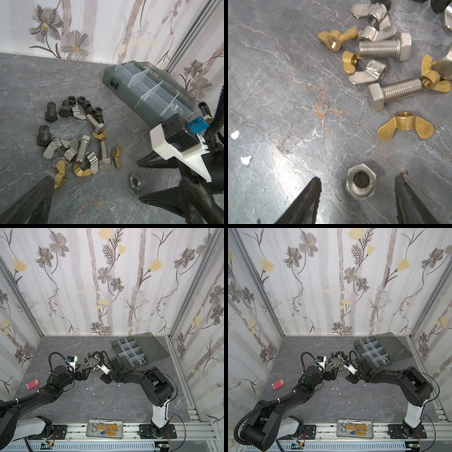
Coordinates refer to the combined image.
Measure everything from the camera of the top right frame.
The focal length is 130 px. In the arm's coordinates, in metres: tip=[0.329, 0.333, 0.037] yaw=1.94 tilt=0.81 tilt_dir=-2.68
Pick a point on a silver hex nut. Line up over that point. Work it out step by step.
Silver hex nut: at (361, 184)
Spot straight below the gripper: (356, 179)
Error right in the image ≈ 0.004 m
Error up in the image ≈ -0.004 m
Image right, in the arm's axes = (cos(yaw), sin(yaw)) = (cos(1.94), sin(1.94)) = (-0.361, 0.933)
Image up, in the arm's axes = (-sin(yaw), cos(yaw)) = (-0.933, -0.361)
Move = error right × image right + error up × image up = 0.004 × (-0.361, 0.933) + (-0.004) × (-0.933, -0.361) = (0.002, 0.005) m
Target = tip + move = (0.329, 0.333) + (0.002, 0.005) = (0.331, 0.338) m
Length of the move = √(0.002² + 0.005²) = 0.005 m
Lined up to begin with (within 0.02 m)? 0.005 < 0.02, so yes
